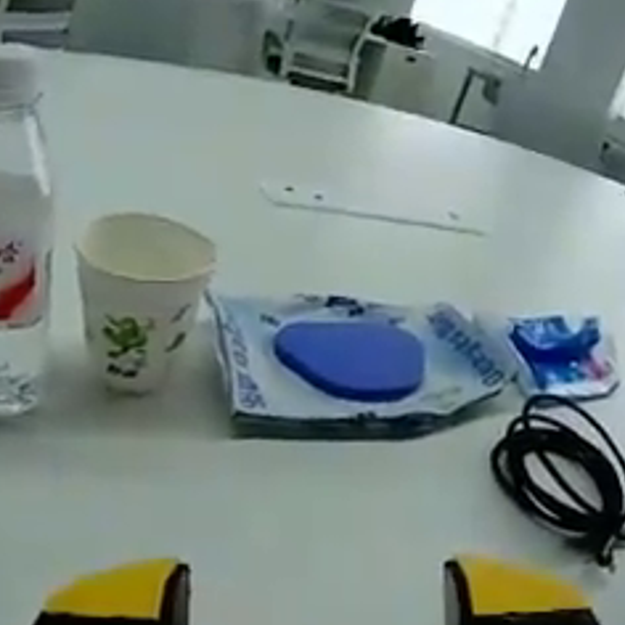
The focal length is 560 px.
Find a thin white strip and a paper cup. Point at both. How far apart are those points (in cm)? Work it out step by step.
Thin white strip: at (369, 207), depth ≈ 62.7 cm
Paper cup: at (144, 300), depth ≈ 25.5 cm
Difference across the image ≈ 18.4 cm
Depth difference = 62.7 - 25.5 = 37.2 cm
Distance = √(difference across the image² + depth difference²) = √(18.4² + 37.2²) = 41.5 cm
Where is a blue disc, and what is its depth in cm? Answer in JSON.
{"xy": [350, 358], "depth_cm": 36.3}
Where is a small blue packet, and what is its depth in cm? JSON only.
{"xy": [562, 353], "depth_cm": 44.6}
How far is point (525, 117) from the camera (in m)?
3.185
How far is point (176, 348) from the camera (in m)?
0.292
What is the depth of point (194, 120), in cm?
72.1
